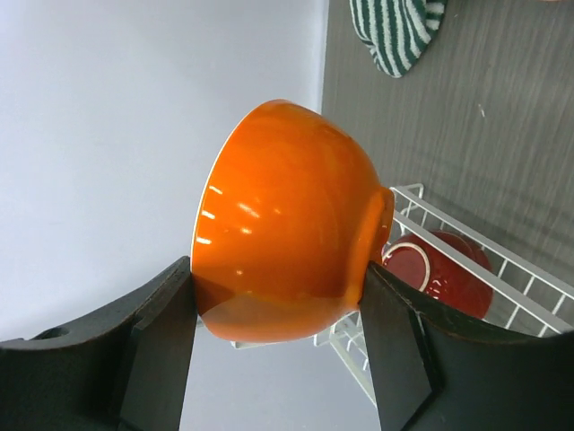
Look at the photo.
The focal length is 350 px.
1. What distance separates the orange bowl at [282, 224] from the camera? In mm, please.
around 122 mm
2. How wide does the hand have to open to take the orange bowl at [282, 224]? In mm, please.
around 64 mm
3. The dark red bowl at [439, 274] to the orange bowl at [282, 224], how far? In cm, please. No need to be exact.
around 24 cm
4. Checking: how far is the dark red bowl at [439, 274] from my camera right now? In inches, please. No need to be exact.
around 12 in
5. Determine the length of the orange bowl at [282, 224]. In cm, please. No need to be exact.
around 10 cm
